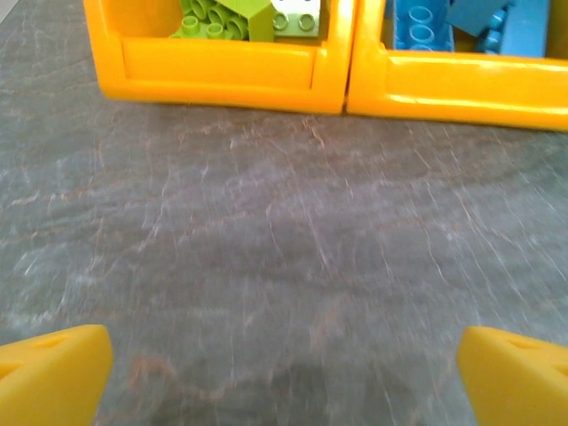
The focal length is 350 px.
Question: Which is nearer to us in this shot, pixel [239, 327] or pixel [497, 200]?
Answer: pixel [239, 327]

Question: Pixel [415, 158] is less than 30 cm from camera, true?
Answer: yep

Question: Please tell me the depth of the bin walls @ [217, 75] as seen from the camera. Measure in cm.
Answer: approx. 16.3 cm

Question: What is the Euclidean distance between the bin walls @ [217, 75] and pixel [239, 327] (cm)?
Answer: approx. 11.4 cm

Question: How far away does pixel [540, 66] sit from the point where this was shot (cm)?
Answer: approx. 14.8 cm

